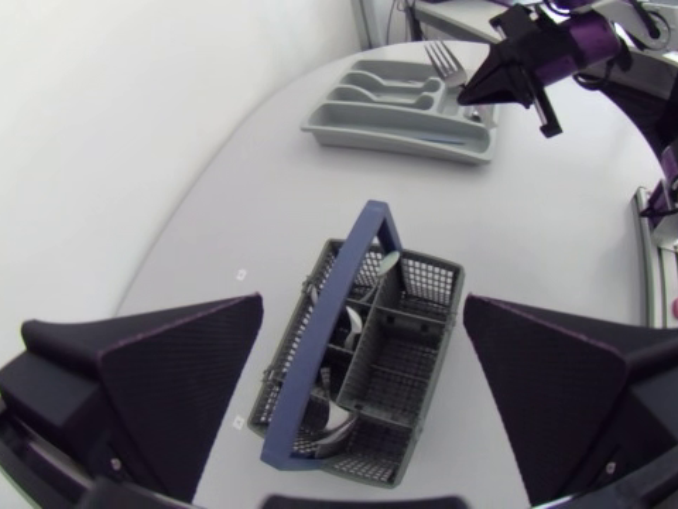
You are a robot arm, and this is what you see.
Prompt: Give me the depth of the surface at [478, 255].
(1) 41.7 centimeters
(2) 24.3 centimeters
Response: (1) 41.7 centimeters

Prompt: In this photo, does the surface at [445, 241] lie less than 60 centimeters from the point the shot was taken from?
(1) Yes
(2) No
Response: (1) Yes

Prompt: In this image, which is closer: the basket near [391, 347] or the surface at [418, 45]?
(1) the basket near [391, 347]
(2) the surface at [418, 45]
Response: (1) the basket near [391, 347]

